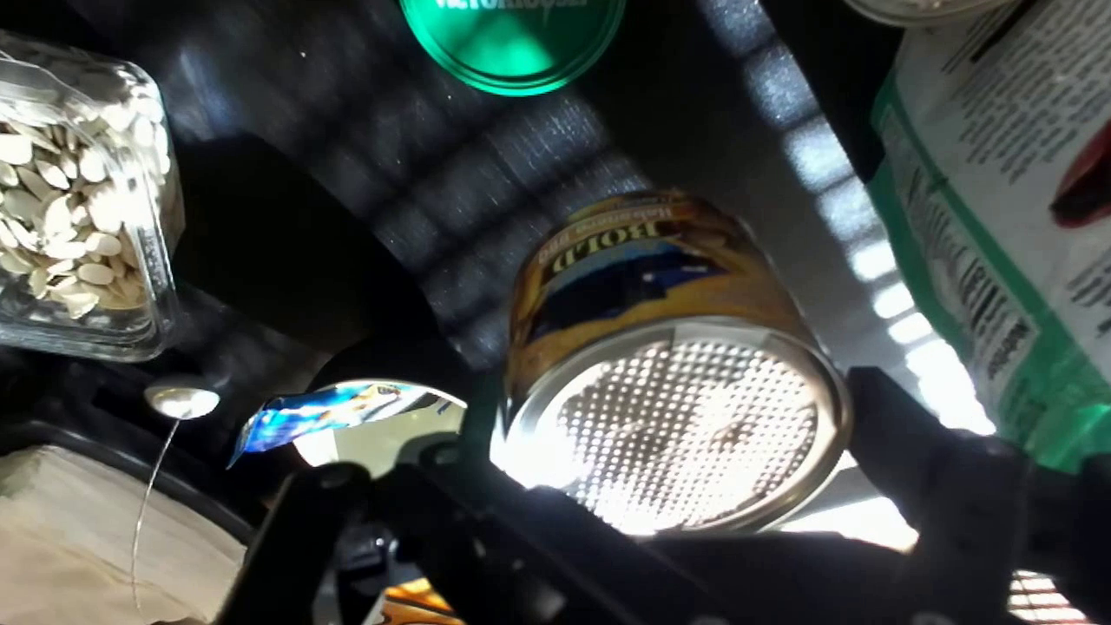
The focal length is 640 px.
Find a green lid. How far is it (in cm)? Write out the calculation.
Pixel: (521, 42)
Endpoints: (424, 48), (606, 48)
Apparent size = 606 - 424 = 182 px
Real size ~ 7.4 cm
Depth = focal length * real size / apparent size = 640 * 7.4 / 182 = 26.0 cm
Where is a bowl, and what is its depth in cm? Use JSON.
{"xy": [395, 442], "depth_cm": 39.7}
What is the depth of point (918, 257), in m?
0.250
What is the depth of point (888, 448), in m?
0.138
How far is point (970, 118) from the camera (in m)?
0.224
